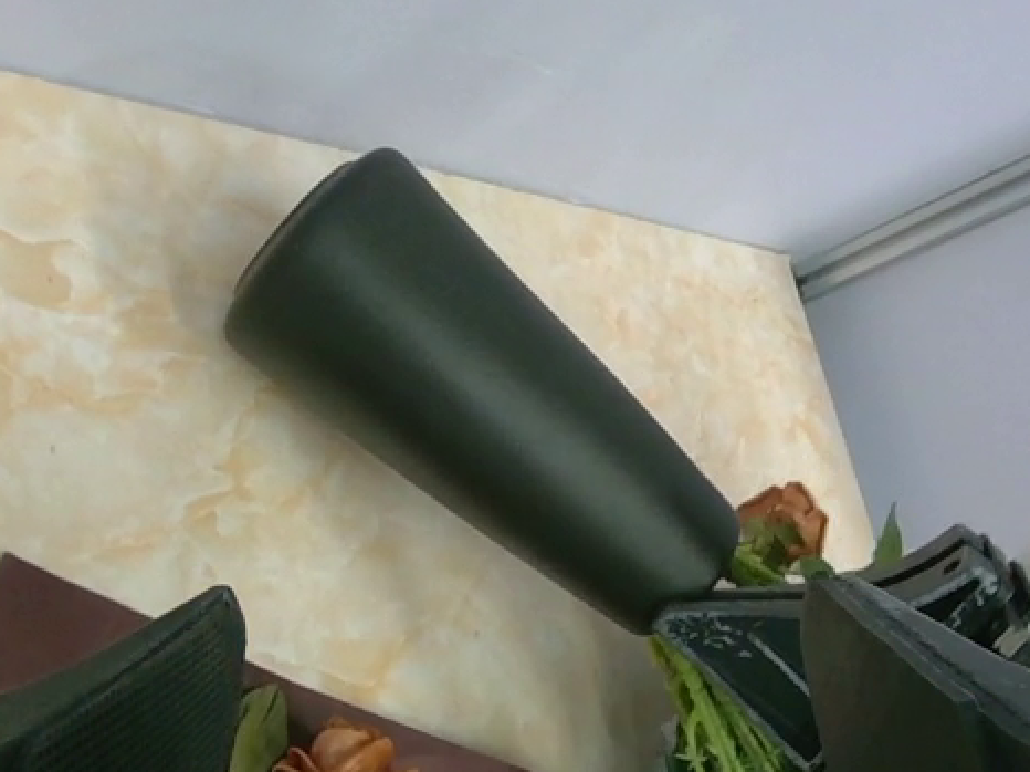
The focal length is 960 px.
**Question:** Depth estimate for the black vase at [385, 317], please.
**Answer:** 33.8cm

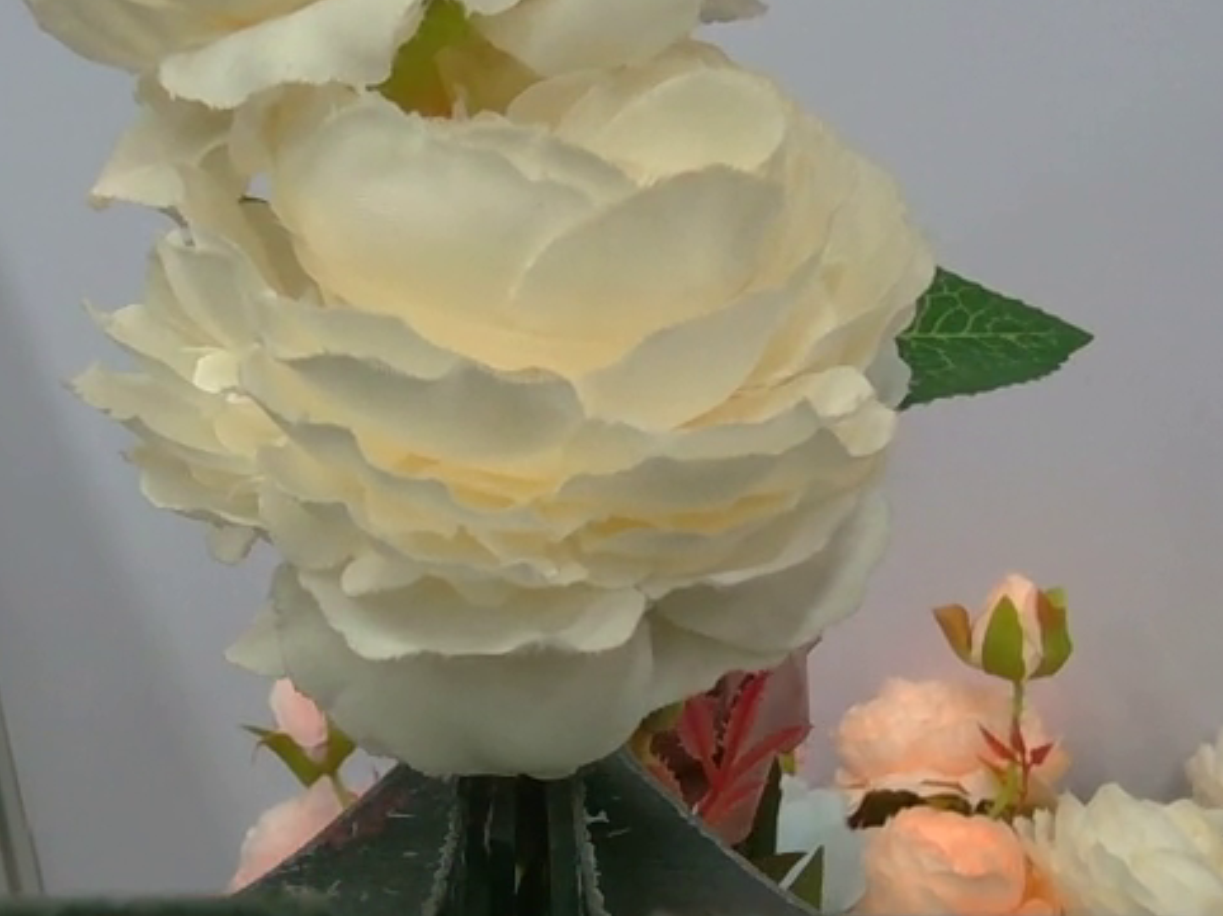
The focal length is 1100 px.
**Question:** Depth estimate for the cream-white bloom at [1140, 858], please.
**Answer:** 26.8cm

